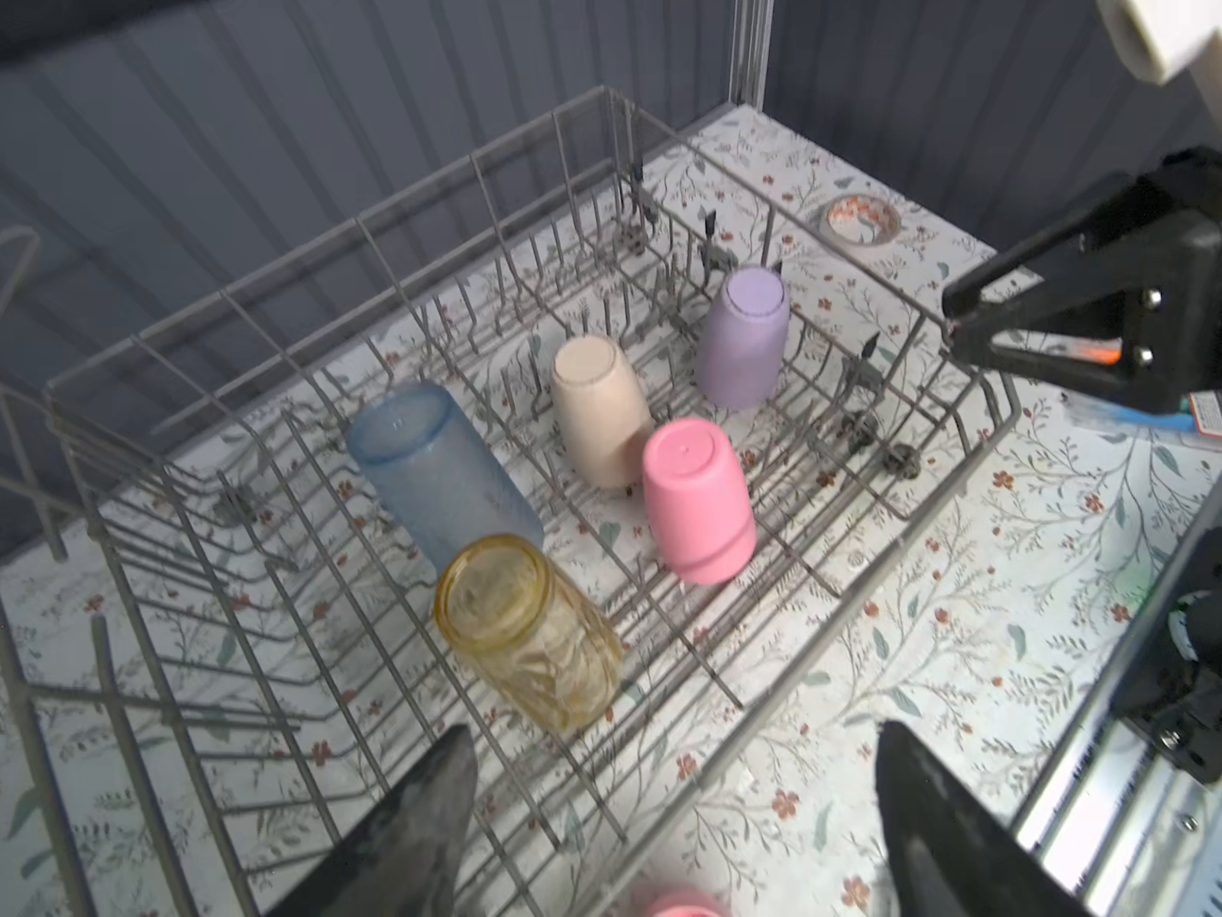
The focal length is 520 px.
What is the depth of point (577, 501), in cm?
47.9
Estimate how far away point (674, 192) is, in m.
0.676
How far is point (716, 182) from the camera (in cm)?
68.5
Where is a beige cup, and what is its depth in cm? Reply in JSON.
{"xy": [599, 403], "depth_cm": 36.8}
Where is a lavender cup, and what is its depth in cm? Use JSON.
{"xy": [742, 348], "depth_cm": 40.5}
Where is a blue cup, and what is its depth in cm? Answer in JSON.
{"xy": [416, 447], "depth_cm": 30.1}
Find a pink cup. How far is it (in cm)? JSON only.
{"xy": [696, 498], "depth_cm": 33.3}
